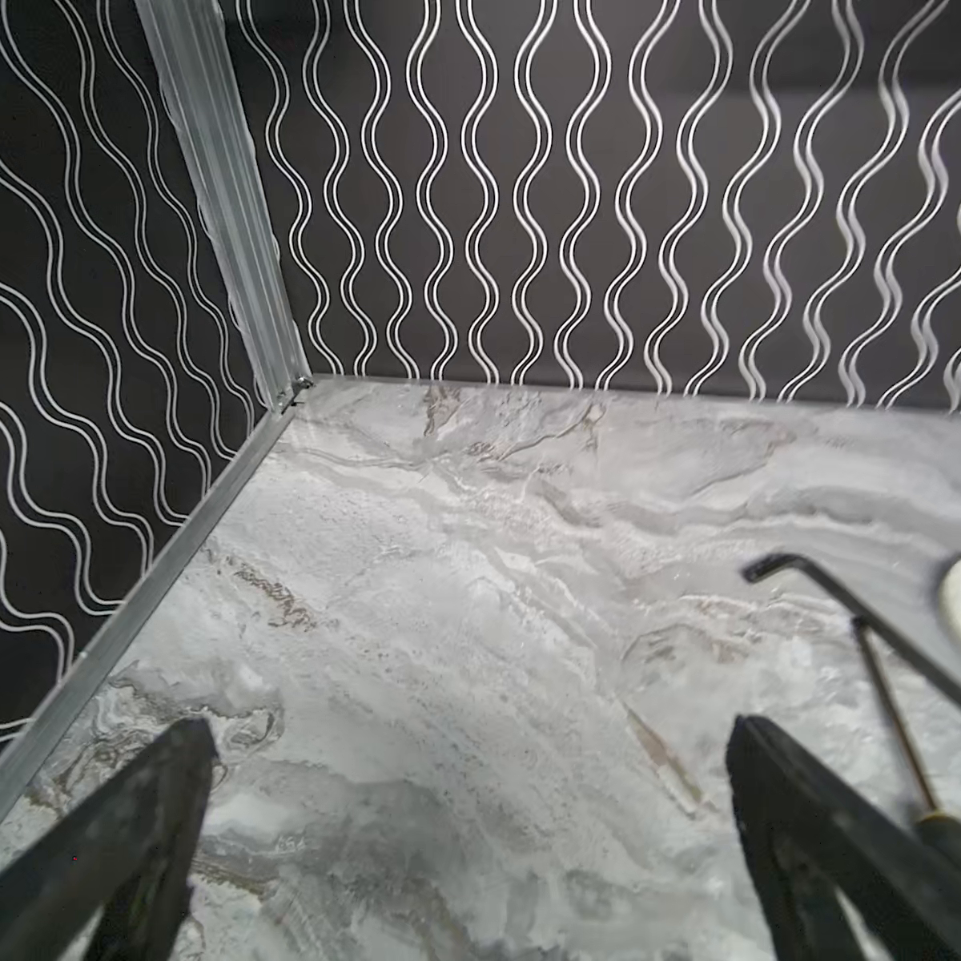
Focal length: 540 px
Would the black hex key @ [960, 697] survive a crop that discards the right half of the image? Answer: no
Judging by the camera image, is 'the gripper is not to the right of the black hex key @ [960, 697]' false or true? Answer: true
